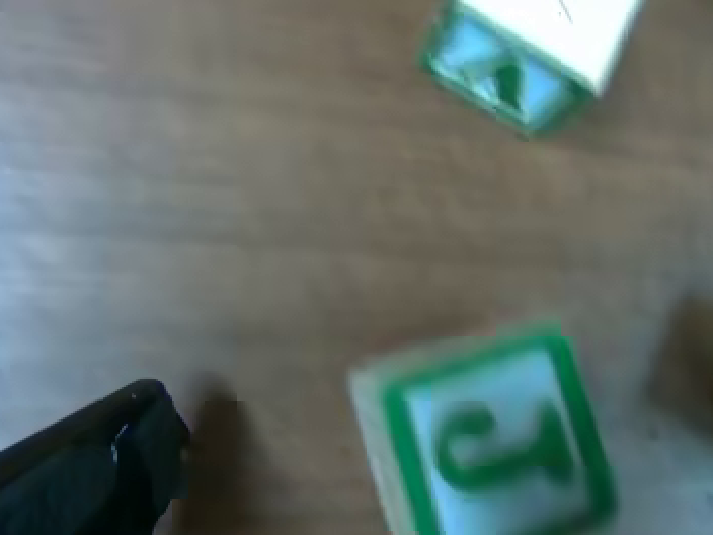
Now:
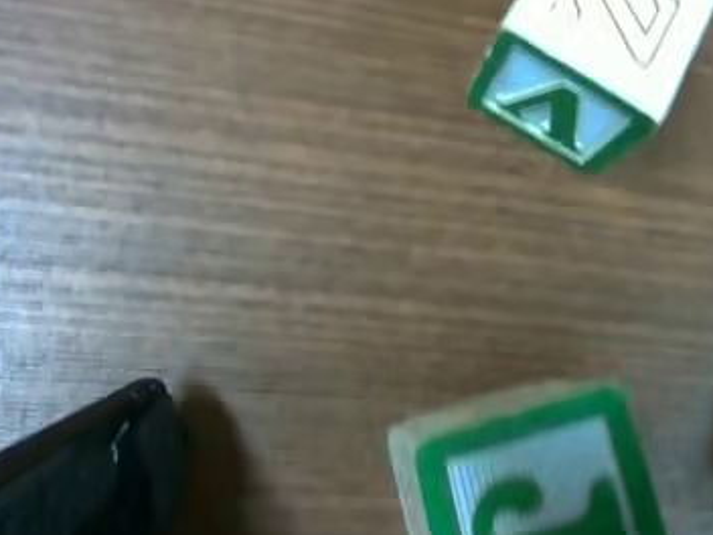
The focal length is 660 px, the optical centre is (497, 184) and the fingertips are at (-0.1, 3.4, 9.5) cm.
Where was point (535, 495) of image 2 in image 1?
[489, 428]
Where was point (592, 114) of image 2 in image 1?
[535, 79]
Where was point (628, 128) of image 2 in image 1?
[569, 93]
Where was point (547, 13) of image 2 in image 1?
out of view
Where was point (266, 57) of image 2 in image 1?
[221, 24]
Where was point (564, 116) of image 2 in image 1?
[509, 81]
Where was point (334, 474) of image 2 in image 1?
[299, 410]
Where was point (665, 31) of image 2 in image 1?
[601, 0]
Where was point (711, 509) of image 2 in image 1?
[649, 437]
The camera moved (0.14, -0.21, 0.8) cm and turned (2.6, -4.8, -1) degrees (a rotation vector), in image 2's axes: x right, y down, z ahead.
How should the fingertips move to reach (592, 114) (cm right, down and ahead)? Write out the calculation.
Same point in image 1: (535, 79)
Lens distortion: small
Without the rotation = (535, 79) rotated by (-2.6, 4.8, 1) degrees = (592, 110)
Disparity in y = 110 - 114 = -4 px, too small to triangulate
Depth ~ 11.4 cm
Right of the camera = (x - centre x) * depth / focal length = (592 - 497) * 11.4 / 660 = 1.6 cm
Down from the camera = (y - centre y) * depth / focal length = (114 - 184) * 11.4 / 660 = -1.2 cm
Offset = (right, down, depth) - fingertips = (1.6, -1.2, 11.4) - (-0.1, 3.4, 9.5) = (1.7, -4.6, 1.9) cm
Between the fingers? no
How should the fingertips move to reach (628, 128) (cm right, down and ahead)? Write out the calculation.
Same point in image 1: (569, 93)
Lens distortion: small
Without the rotation = (569, 93) rotated by (-2.6, 4.8, 1) degrees = (626, 124)
Disparity in y = 124 - 128 = -4 px, too small to triangulate
Depth ~ 11.3 cm
Right of the camera = (x - centre x) * depth / focal length = (628 - 497) * 11.3 / 660 = 2.2 cm
Down from the camera = (y - centre y) * depth / focal length = (128 - 184) * 11.3 / 660 = -1.0 cm
Offset = (right, down, depth) - fingertips = (2.2, -1.0, 11.3) - (-0.1, 3.4, 9.5) = (2.3, -4.4, 1.8) cm
Between the fingers? no
